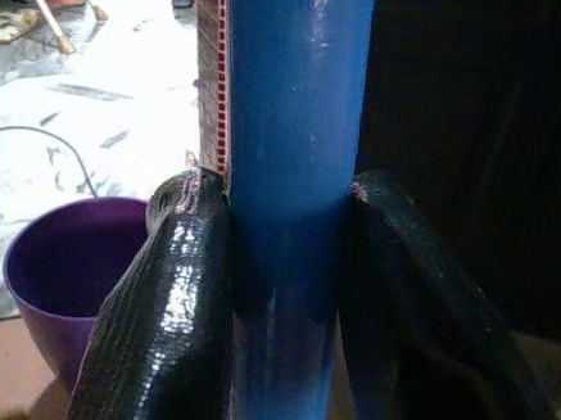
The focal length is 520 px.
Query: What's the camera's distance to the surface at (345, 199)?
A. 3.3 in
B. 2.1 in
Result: A
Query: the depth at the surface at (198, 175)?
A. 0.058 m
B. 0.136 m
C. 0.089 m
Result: C
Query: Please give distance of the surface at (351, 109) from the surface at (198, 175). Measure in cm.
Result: 2.8 cm
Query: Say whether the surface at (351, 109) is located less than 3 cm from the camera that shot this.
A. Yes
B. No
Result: B
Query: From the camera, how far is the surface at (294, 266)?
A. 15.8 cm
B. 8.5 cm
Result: B
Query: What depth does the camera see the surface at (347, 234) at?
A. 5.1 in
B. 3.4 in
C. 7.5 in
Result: B
